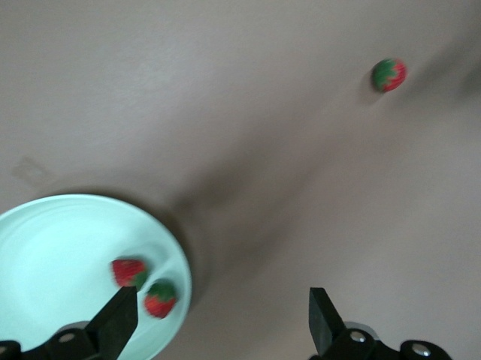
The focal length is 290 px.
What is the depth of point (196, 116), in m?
0.283
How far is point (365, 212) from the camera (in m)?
0.347
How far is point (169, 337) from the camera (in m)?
0.299
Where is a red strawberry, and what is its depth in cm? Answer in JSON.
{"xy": [161, 299], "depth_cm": 28.3}
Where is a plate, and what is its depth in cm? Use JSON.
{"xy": [61, 241], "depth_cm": 27.6}
